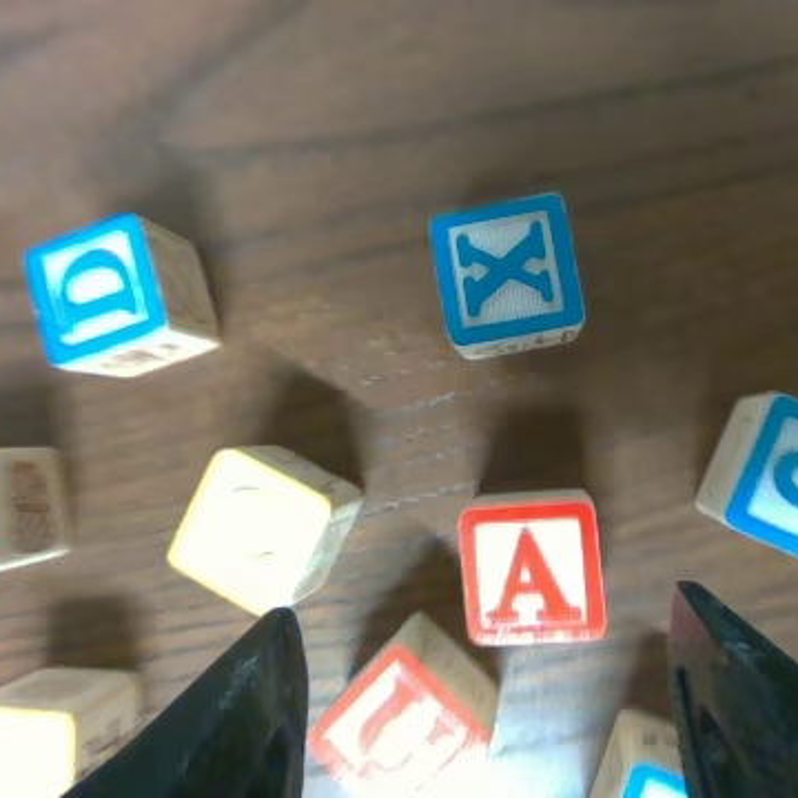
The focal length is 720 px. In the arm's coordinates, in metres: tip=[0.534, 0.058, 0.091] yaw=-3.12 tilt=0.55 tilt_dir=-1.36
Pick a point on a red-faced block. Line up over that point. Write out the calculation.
Red-faced block: pixel (528, 535)
Spot straight below the gripper: (497, 588)
Offset right in the picture ≈ 0.007 m
Offset up in the picture ≈ 0.011 m
Picture right, in the arm's axes = (cos(yaw), sin(yaw)) = (cos(-3.12), sin(-3.12)) = (-1.000, -0.022)
Picture up, in the arm's axes = (-sin(yaw), cos(yaw)) = (0.022, -1.000)
Move = offset right × picture right + offset up × picture up = 0.007 × (-1.000, -0.022) + 0.011 × (0.022, -1.000) = (-0.007, -0.011) m
Goal = tip + move = (0.534, 0.058) + (-0.007, -0.011) = (0.527, 0.047) m
Distance to move = √((-0.007)² + (-0.011)²) = 0.013 m
Lined up already (within 0.02 m)? 0.013 < 0.02, so yes
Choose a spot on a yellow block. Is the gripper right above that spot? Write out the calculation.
Yellow block: pixel (273, 510)
Spot straight below the gripper: (497, 588)
Offset right in the picture ≈ -0.050 m
Offset up in the picture ≈ 0.016 m
Picture right, in the arm's axes = (cos(yaw), sin(yaw)) = (cos(-3.12), sin(-3.12)) = (-1.000, -0.022)
Picture up, in the arm's axes = (-sin(yaw), cos(yaw)) = (0.022, -1.000)
Move = offset right × picture right + offset up × picture up = -0.050 × (-1.000, -0.022) + 0.016 × (0.022, -1.000) = (0.050, -0.015) m
Goal = tip + move = (0.534, 0.058) + (0.050, -0.015) = (0.584, 0.043) m
Distance to move = √(0.050² + (-0.015)²) = 0.052 m
Lined up (within 0.02 m)? 0.052 ≥ 0.02, so no
